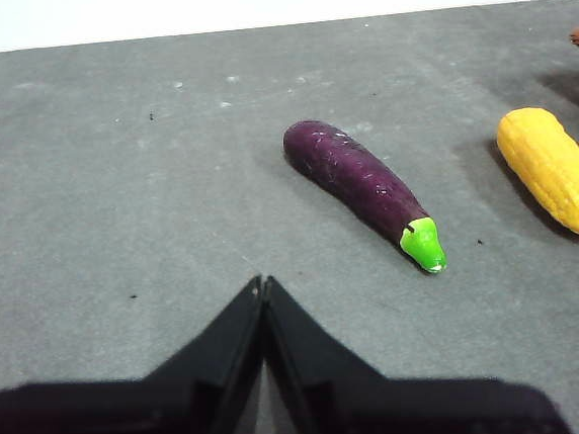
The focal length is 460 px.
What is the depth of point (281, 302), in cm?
11.3
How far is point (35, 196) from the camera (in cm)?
35.8
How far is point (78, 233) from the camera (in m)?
0.320
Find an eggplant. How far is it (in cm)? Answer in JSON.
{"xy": [361, 191], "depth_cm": 30.7}
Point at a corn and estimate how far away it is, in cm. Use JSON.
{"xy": [544, 167], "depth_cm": 30.8}
